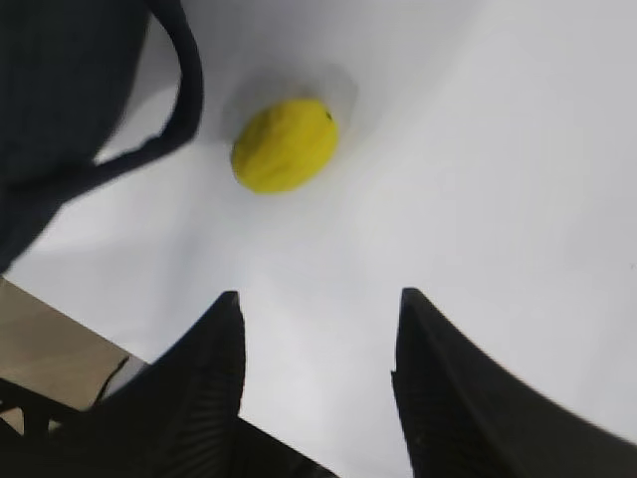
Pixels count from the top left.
Compared to the point at (224,83), how much farther from the lens is the point at (148,226)? In cm, please. Answer in JSON.
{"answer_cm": 9.6}
Work out how far the point at (434,35) is from the camera's viewpoint. In cm, please. Answer in JSON.
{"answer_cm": 35.4}
Where along the depth axis is the point at (427,39), counting from the camera? In cm, please. Answer in JSON.
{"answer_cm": 35.6}
Is the point at (250,248) nearer to the point the photo was taken from than the point at (525,364)? Answer in JSON.
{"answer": false}
what depth is the point at (432,218) at
In cm, please. Answer in JSON.
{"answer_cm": 35.3}
If you stretched a string from the point at (432,218) straight to the point at (224,83), how long would it be? In cm, please. Answer in JSON.
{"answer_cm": 17.3}
